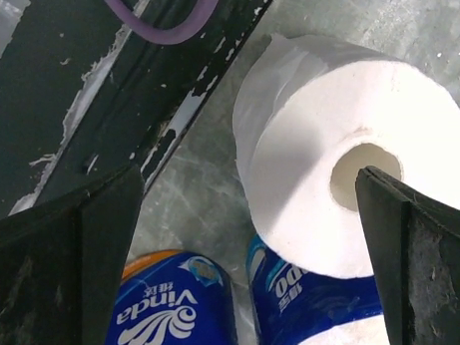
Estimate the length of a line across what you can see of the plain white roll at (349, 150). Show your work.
Real size ~ 10.6 cm
Opposite edges: (306, 268), (385, 56)
Size in the image = sqrt((385 - 306)**2 + (268 - 56)**2) = 226 px
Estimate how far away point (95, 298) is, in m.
0.105
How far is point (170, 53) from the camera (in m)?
0.247
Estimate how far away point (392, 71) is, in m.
0.164
